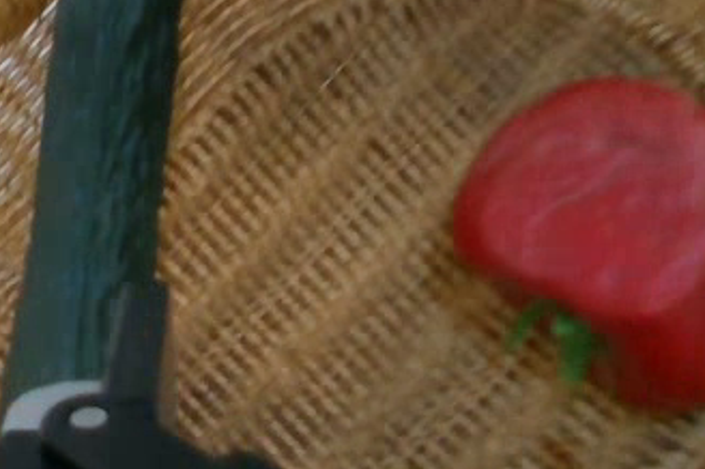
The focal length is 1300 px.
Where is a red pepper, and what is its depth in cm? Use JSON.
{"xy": [632, 254], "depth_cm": 29.2}
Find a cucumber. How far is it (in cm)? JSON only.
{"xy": [117, 74], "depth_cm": 34.2}
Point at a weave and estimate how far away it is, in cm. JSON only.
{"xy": [385, 7], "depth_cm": 40.2}
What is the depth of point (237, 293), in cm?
38.5
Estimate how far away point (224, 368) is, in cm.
37.7
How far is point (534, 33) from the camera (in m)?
0.386
